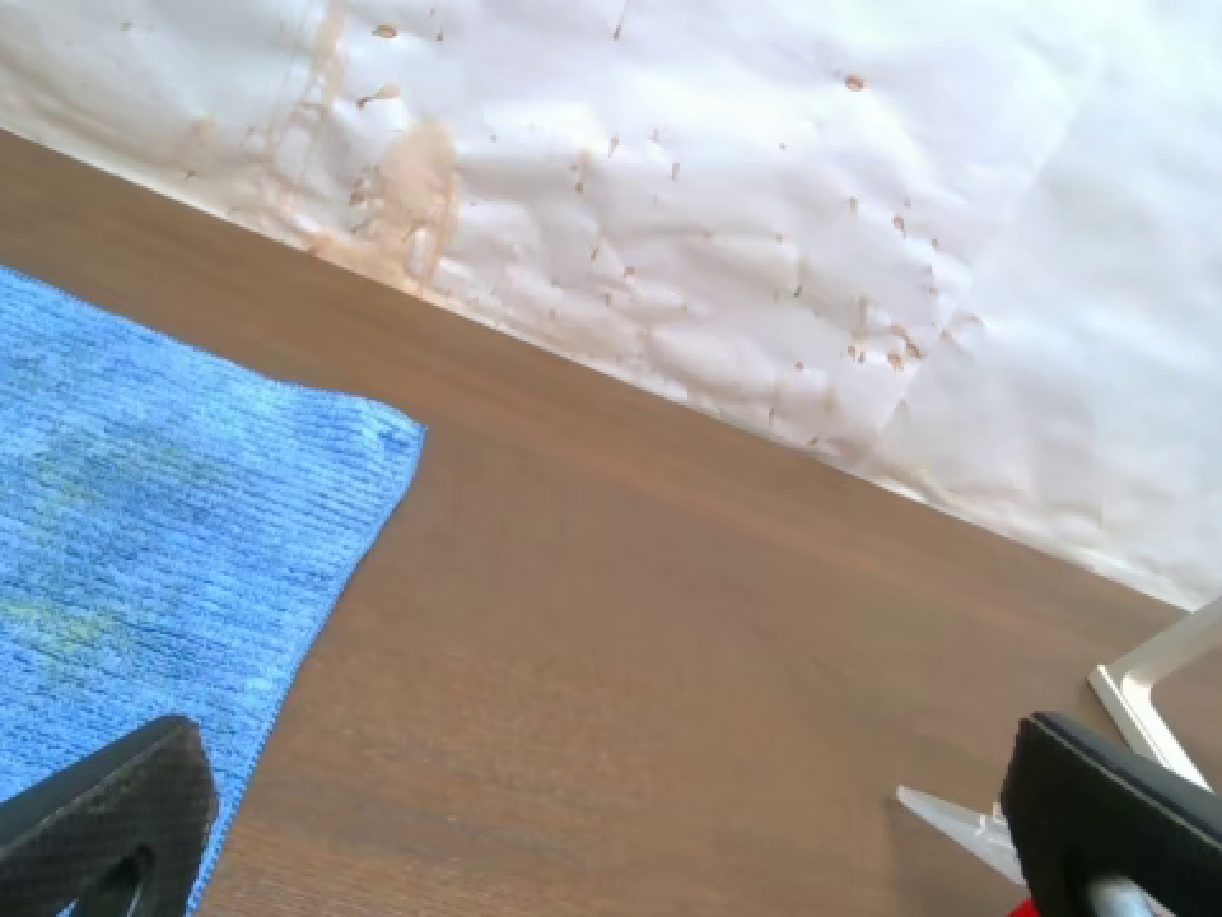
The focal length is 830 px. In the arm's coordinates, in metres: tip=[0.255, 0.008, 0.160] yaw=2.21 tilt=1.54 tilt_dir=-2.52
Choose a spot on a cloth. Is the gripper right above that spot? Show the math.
Cloth: pixel (21, 564)
Where the gripper would land: below the picture
Offset right in the picture ≈ -0.153 m
Offset up in the picture ≈ 0.150 m
Picture right, in the arm's axes = (cos(yaw), sin(yaw)) = (cos(2.21), sin(2.21)) = (-0.597, 0.803)
Picture up, in the arm's axes = (-sin(yaw), cos(yaw)) = (-0.803, -0.597)
Move = offset right · picture right + offset up · picture up = -0.153 · (-0.597, 0.803) + 0.150 · (-0.803, -0.597) = (-0.029, -0.212) m
New position = tip + move = (0.255, 0.008) + (-0.029, -0.212) = (0.226, -0.204) m
Length of the move = √((-0.029)² + (-0.212)²) = 0.214 m
Lined up (within 0.02 m)? 0.214 ≥ 0.02, so no
